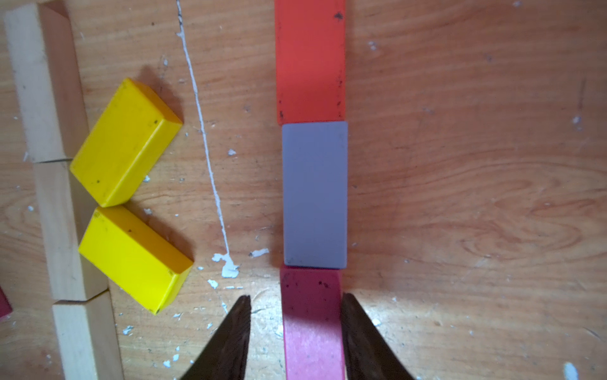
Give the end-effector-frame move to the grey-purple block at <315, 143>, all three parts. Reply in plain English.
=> The move is 1 cm right, 6 cm up and 3 cm forward.
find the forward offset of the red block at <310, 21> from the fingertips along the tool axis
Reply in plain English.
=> 5 cm from the fingertips.
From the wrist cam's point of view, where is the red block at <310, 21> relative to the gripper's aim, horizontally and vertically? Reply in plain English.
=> Approximately 0 cm right and 11 cm up.
